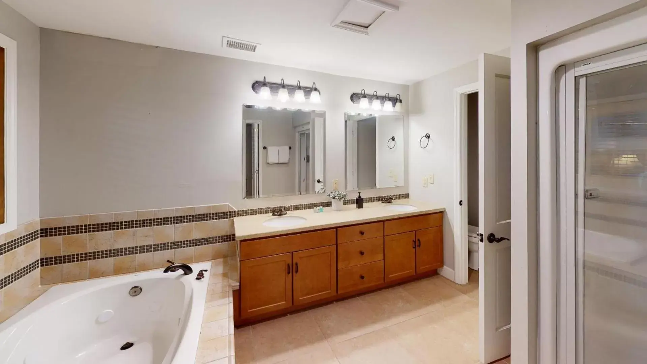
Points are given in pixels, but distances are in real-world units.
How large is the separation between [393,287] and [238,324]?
5.21ft

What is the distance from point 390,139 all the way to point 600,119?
7.15ft

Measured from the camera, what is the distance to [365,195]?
10.2ft

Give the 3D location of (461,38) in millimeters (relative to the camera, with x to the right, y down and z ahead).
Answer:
(1127, -1173, 2059)

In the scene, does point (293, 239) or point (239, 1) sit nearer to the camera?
point (239, 1)

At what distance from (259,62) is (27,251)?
91.1 inches

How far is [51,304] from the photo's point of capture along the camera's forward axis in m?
1.63

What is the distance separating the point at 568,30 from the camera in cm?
106

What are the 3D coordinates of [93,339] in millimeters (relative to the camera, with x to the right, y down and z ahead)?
(-1566, 1069, 1712)

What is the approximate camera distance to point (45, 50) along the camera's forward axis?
1.84 m

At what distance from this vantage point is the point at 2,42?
1501 millimetres

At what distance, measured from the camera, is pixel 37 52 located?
1809mm

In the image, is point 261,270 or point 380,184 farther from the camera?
point 380,184

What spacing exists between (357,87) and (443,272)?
7.87ft

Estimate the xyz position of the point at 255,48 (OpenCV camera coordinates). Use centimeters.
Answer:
(-59, -116, 218)

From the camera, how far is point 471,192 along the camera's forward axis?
3605 mm

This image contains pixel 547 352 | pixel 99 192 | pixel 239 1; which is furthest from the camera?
pixel 99 192

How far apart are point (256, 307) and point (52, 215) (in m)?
1.70

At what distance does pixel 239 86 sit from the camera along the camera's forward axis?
243 cm

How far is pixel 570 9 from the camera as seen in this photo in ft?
3.39

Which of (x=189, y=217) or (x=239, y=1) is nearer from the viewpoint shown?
(x=239, y=1)

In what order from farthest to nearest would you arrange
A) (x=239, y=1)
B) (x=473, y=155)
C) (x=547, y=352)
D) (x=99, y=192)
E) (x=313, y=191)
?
(x=473, y=155)
(x=313, y=191)
(x=99, y=192)
(x=239, y=1)
(x=547, y=352)

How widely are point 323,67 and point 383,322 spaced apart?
2505 millimetres
